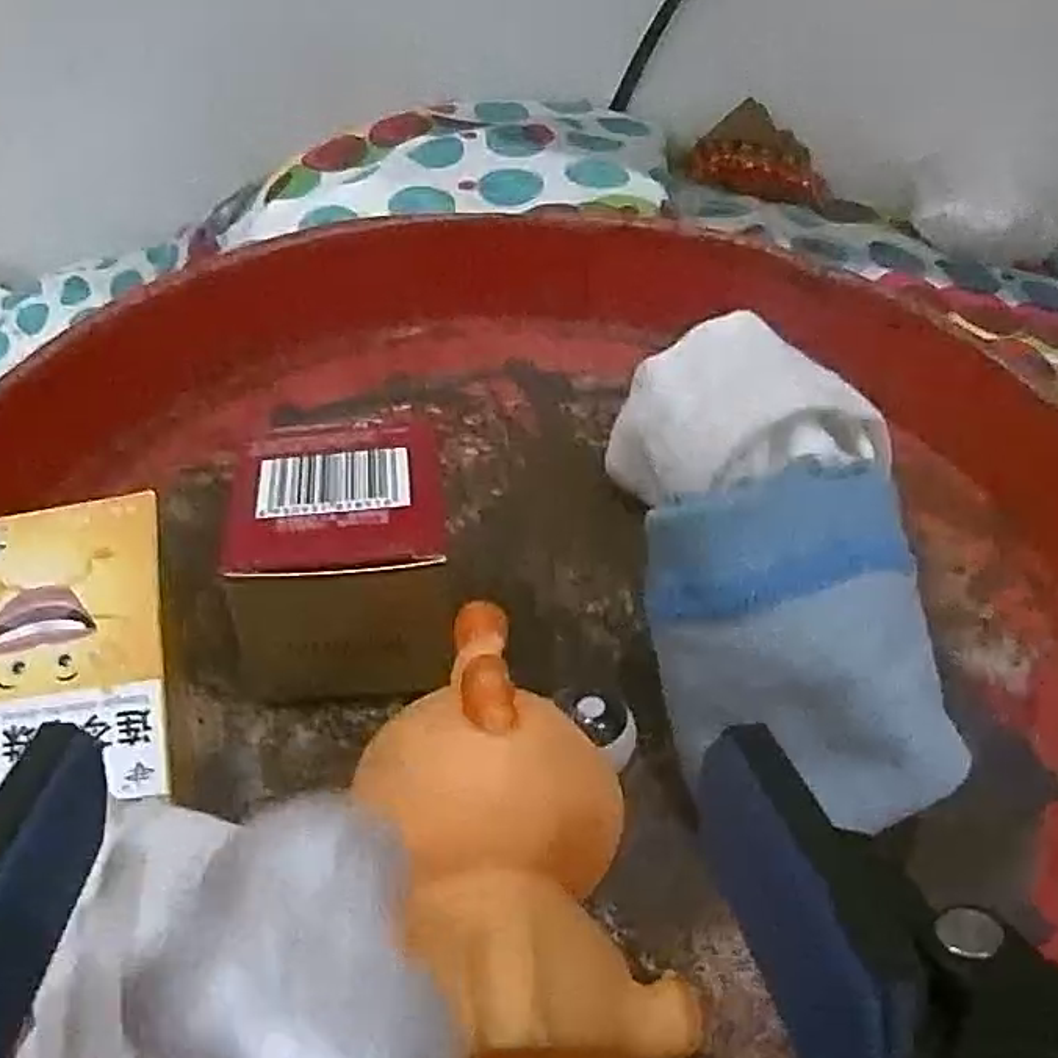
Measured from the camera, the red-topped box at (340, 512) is 19 cm away.
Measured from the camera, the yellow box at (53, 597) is 20 cm away.
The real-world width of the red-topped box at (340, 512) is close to 4 cm.
